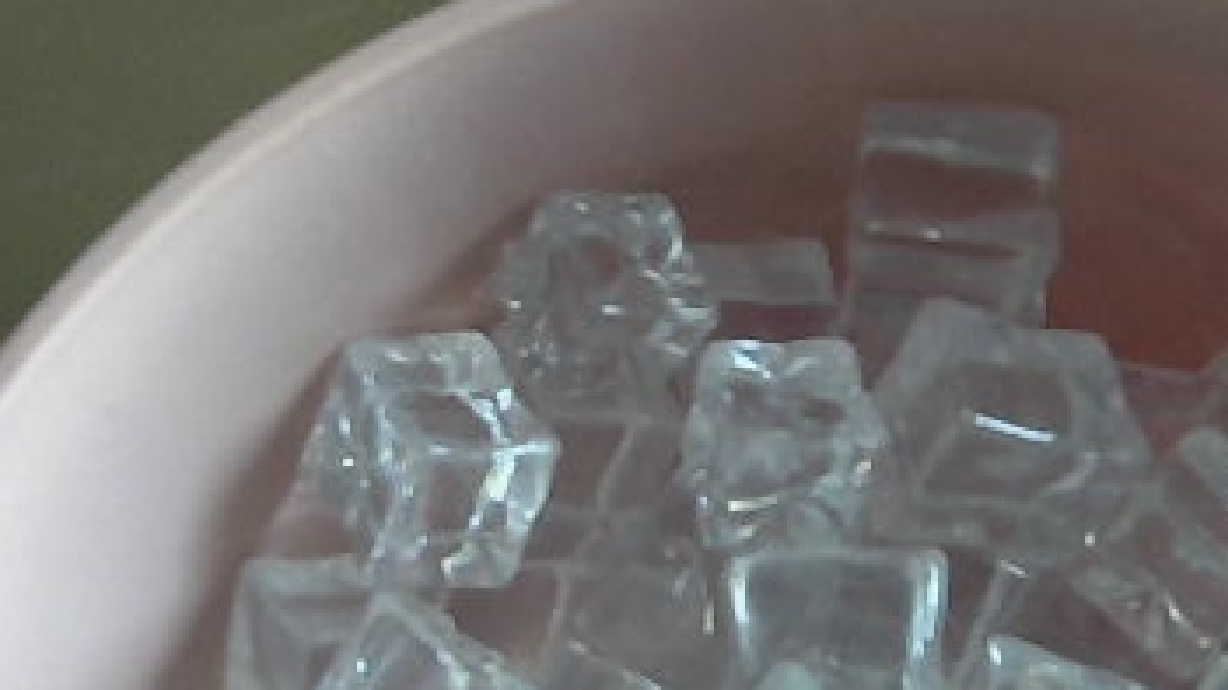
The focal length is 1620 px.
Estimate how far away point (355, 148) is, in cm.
15.6
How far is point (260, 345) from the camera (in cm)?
17.6
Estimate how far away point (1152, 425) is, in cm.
18.7
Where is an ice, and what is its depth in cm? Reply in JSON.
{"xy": [425, 453], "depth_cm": 18.6}
